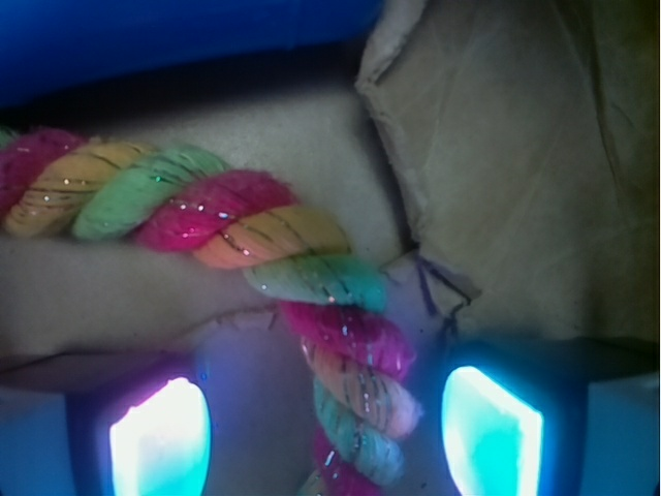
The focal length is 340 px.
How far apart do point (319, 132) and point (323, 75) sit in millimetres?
14

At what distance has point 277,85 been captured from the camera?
8.2cm

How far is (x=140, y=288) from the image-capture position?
82mm

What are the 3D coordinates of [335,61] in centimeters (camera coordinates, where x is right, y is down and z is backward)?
(0.5, -4.8, -8.3)

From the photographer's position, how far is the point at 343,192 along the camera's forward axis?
0.09 meters

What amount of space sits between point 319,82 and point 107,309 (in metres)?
0.08

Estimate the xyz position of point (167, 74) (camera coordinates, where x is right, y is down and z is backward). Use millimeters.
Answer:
(-35, -43, -79)

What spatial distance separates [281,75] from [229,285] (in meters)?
0.05

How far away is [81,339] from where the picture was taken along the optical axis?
0.08 m

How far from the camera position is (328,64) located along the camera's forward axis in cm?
8.3

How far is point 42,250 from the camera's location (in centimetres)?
7.9

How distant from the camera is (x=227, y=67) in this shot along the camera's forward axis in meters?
0.08

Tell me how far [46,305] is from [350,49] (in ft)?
0.32

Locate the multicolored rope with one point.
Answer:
[259, 233]

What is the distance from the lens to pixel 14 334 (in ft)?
0.26
